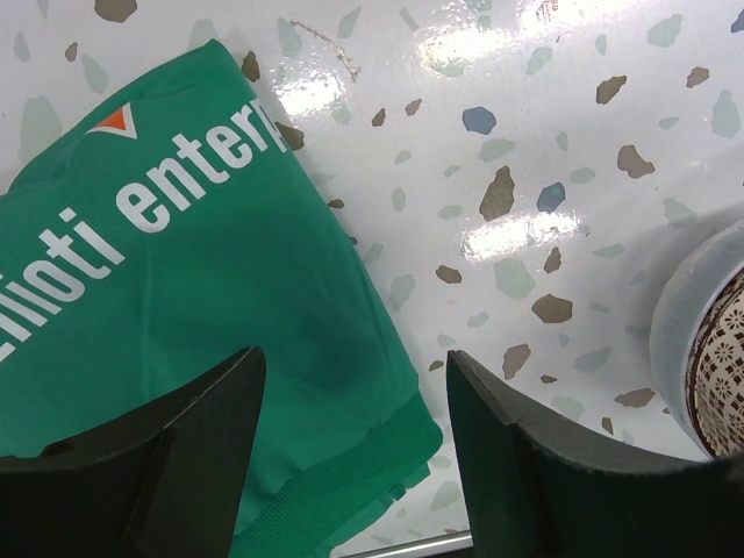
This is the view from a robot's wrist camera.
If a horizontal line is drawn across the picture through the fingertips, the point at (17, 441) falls below it.
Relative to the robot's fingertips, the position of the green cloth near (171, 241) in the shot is higher.
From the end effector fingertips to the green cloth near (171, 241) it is 0.08 m.
